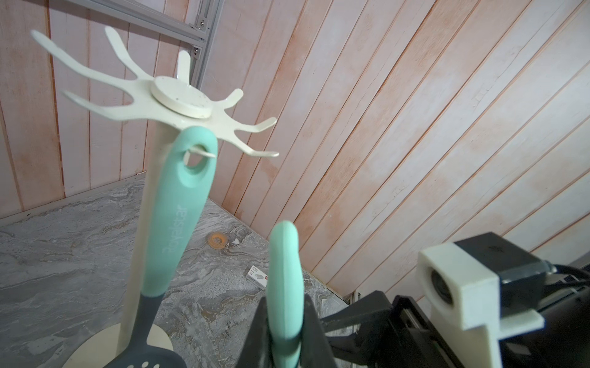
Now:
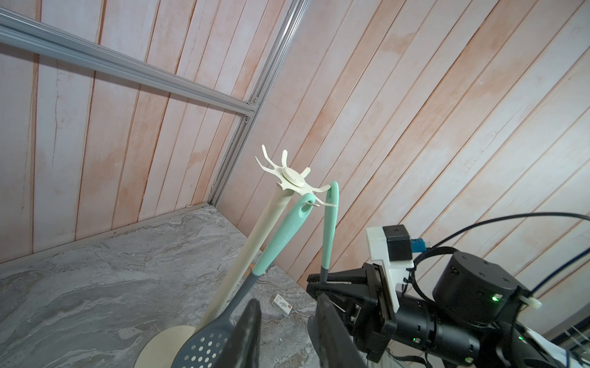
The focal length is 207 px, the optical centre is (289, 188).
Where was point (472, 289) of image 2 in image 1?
moved
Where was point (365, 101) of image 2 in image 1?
[350, 16]
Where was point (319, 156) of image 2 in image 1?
[293, 99]
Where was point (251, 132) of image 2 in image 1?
[205, 71]
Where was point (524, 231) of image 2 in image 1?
[535, 175]
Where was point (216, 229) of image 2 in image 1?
hidden
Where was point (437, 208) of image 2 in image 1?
[435, 155]
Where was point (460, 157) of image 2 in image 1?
[469, 87]
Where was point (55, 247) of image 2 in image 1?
out of view
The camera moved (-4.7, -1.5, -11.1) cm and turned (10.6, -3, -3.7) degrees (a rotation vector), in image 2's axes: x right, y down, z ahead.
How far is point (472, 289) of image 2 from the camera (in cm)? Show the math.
Same point in image 1: it moved, so can't triangulate
Depth by eye ≈ 21.0 cm
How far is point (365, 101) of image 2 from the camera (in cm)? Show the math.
Same point in image 1: (350, 16)
Lens distortion: small, but non-square pixels can throw off triangulation
Depth by eye ≈ 61.0 cm
